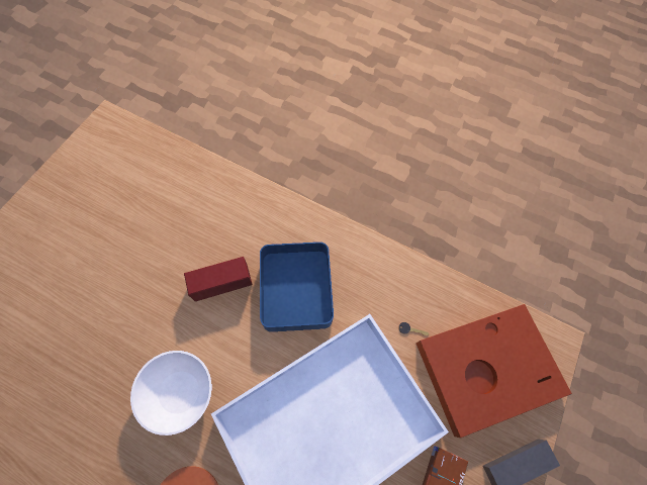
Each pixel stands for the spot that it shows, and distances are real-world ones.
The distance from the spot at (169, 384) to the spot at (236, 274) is 191 millimetres.
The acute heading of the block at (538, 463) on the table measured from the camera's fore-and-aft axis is 64°.
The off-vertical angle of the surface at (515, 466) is 90°.
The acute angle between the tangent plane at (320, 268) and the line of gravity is 90°.
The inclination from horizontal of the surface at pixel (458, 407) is 0°.
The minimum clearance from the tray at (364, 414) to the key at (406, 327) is 34 millimetres.
